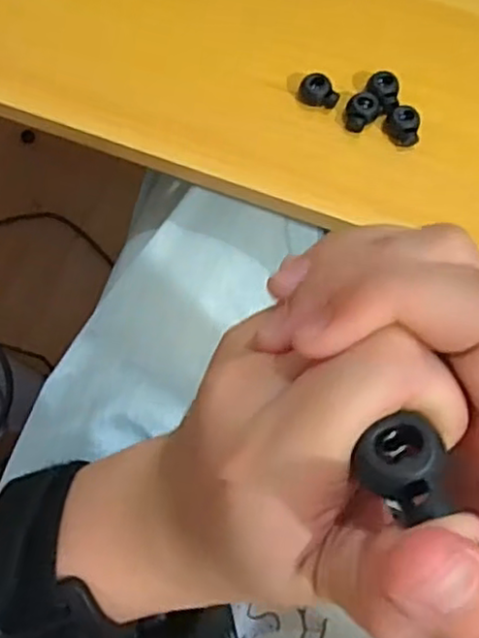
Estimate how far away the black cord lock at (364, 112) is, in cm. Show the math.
Opposite edges: (360, 91), (360, 132)
True span ≈ 2.2 cm
Span in pixels = 132 - 91 = 41 px
Focal length ≈ 670 px
Distance from the camera = focal length × true span / span in pixels = 670 × 2.2 / 41 = 36.0 cm
